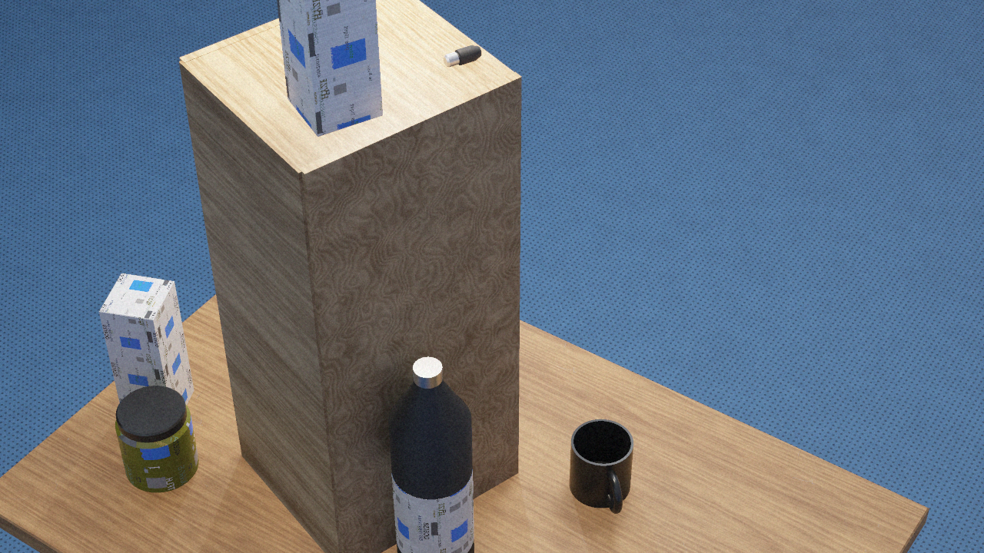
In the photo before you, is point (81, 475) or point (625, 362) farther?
point (625, 362)

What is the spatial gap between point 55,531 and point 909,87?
233.4 cm

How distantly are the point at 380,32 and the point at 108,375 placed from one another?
1.515 m

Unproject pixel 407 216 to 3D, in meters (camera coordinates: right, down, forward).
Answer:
(-0.082, -0.059, 1.617)

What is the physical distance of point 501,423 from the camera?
1.917m

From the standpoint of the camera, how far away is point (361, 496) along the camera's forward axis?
182.5cm

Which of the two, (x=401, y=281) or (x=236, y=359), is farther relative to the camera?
(x=236, y=359)

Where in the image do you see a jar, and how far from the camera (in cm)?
[156, 438], 191.5 cm

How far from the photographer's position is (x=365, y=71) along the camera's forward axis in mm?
1520

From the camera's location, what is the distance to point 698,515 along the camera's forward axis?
1.948 meters

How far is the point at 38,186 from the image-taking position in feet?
11.166

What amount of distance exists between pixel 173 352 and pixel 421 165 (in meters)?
0.563

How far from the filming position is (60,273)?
10.512 ft

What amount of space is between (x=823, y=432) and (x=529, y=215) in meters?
0.775

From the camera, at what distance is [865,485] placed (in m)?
1.981

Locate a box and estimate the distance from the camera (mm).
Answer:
[145,336], 1948 mm

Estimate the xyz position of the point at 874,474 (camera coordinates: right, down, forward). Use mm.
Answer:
(649, 336, 2816)

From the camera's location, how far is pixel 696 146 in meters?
3.490

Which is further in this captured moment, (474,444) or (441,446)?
(474,444)
